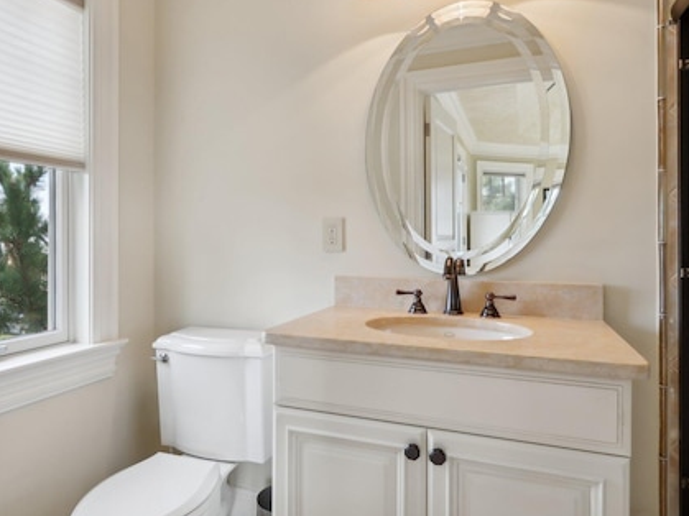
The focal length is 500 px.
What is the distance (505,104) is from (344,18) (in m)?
0.64

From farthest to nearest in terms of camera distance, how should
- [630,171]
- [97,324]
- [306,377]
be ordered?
[97,324] → [630,171] → [306,377]

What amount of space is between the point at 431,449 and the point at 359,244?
0.77m

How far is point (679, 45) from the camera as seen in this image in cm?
141

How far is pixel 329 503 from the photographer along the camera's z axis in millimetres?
1246

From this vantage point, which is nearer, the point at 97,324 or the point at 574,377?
the point at 574,377

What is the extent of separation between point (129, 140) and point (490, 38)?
136 cm

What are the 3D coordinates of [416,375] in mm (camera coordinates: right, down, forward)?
(162, 268, 1164)

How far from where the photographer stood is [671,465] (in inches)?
58.0

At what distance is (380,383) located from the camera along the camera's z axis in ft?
3.91

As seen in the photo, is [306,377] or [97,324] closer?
[306,377]

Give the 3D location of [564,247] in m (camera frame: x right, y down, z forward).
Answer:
(0.66, -0.03, 1.55)

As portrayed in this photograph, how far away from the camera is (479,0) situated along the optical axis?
1561 millimetres

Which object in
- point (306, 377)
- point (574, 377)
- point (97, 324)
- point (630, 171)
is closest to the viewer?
point (574, 377)

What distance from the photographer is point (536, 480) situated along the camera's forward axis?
3.58ft

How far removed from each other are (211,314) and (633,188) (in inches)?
59.2

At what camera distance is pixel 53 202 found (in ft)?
5.51

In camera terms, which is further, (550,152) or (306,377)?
(550,152)

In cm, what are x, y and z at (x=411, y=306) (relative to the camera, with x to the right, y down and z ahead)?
(21, 15, 161)

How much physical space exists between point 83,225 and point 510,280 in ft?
4.81

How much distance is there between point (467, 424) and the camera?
3.71ft

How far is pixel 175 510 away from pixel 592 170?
1.51m

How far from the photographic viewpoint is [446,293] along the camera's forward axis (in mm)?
1620
